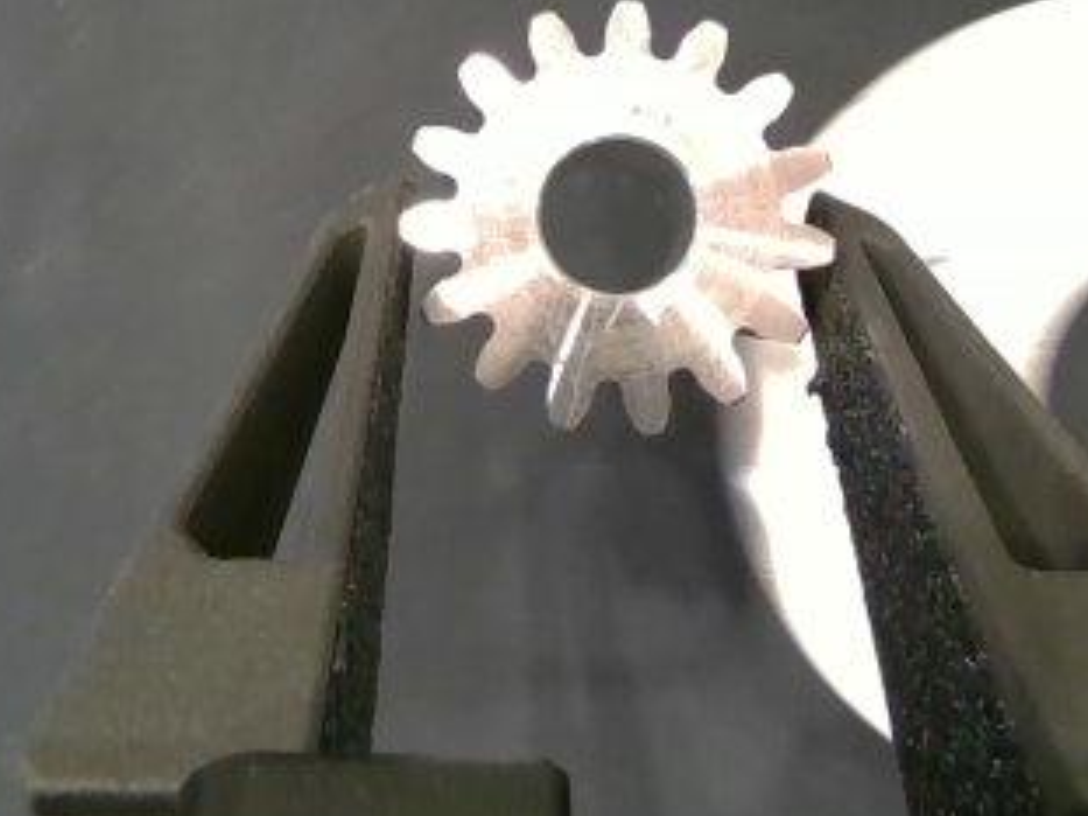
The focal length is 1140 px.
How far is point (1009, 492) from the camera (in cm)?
8.9
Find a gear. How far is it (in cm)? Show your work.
Position in the image: (624, 96)
Edges: (433, 200), (823, 231)
Span in the image = sqrt((823 - 433)^2 + (231 - 200)^2) = 391 px
True span ≈ 3.7 cm
Distance from the camera = focal length * true span / span in the image = 1140 * 3.7 / 391 = 10.8 cm
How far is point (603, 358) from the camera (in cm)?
11.0
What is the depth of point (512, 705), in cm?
19.0
